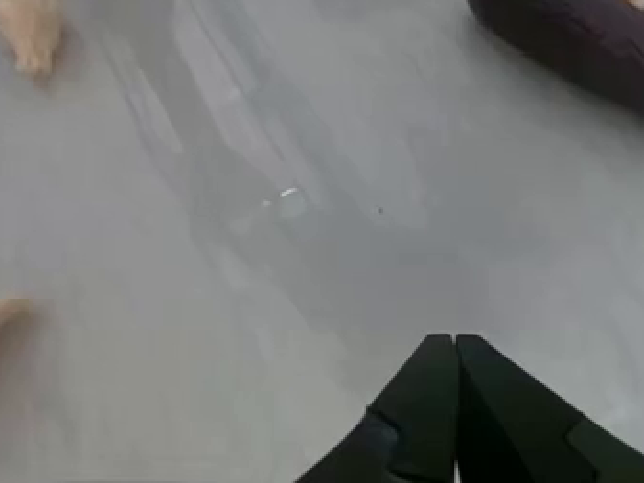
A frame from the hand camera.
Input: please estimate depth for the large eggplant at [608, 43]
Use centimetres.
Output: 24.3 cm
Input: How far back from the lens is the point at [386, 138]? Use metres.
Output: 0.268 m
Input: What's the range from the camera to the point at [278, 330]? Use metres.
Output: 0.221 m
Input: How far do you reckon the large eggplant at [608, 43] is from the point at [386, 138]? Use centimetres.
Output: 10.0 cm
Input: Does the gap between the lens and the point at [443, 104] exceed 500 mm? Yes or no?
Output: no
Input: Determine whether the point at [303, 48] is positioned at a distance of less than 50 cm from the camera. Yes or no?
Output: yes
